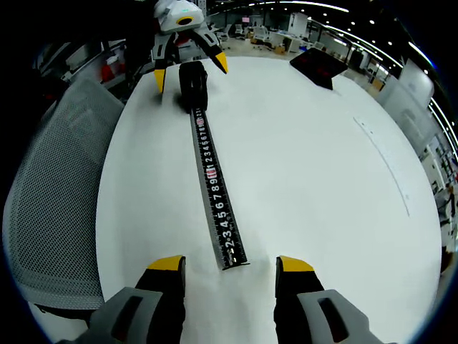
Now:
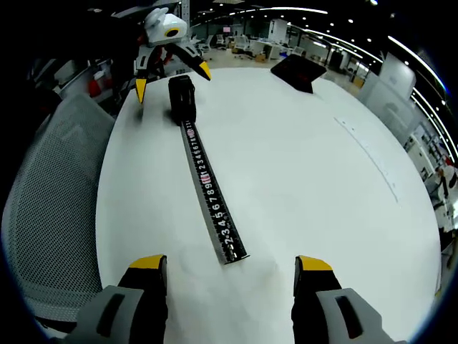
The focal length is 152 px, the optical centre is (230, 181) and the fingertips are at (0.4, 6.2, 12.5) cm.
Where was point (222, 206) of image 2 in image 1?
[227, 205]
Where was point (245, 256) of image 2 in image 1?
[245, 262]
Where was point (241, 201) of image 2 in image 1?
[247, 200]
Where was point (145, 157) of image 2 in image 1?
[152, 145]
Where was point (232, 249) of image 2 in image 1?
[232, 253]
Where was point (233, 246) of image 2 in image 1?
[234, 251]
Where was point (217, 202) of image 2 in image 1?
[221, 200]
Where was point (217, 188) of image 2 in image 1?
[222, 185]
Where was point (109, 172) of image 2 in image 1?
[114, 159]
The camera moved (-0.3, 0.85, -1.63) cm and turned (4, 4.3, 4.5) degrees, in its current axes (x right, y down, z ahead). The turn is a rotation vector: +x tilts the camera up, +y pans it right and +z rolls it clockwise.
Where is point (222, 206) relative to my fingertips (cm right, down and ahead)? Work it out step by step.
In image 1: (227, 205)
Lens distortion: small
Without the rotation = (227, 205) rotated by (-4, -4.3, -4.5) degrees = (218, 217)
Parallax in y = 217 − 206 = 11 px
Pixels from centre = 217 − 181 = 36 px
Depth = (focal length × move down − pixels from centre × move ahead) / parallax = (152 × 0.85 − 36 × (-1.63)) / 11 = (129.2 − (-58.68)) / 11 = 187.88 / 11 = 17.1 cm
Right of the camera = (x − centre x) × depth / focal length = (222 − 230) × 17.1 / 152 = -0.9 cm
Down from the camera = (y − centre y) × depth / focal length = (206 − 181) × 17.1 / 152 = 2.8 cm
From the fingertips = (right, down, depth) − fingertips = (-0.9, 2.8, 17.1) − (0.4, 6.2, 12.5) = (-1.3, -3.4, 4.6) cm
Is that point where the fingertips would close? no
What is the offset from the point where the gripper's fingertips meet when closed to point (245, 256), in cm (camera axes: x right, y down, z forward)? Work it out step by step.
In image 1: (245, 262)
Lens distortion: too large to triangulate
Depth ≈ 14.0 cm
Right of the camera ≈ 1.6 cm
Down from the camera ≈ 7.5 cm
From the fingertips = (right, down, depth) − fingertips = (1.6, 7.5, 14.0) − (0.4, 6.2, 12.5) = (1.2, 1.3, 1.5) cm
Is that point where the fingertips would close? maybe
